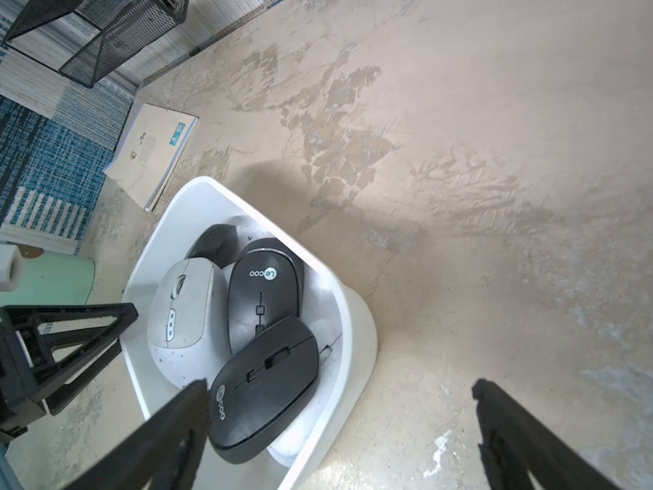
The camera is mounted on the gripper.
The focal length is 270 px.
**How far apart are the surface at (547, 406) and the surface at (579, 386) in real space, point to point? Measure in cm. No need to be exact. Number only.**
2

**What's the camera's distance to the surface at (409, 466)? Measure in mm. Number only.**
171

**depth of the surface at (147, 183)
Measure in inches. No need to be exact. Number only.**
19

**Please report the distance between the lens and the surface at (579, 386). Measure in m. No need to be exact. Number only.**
0.14

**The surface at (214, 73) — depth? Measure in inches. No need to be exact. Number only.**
19

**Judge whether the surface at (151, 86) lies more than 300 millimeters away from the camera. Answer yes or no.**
Yes.

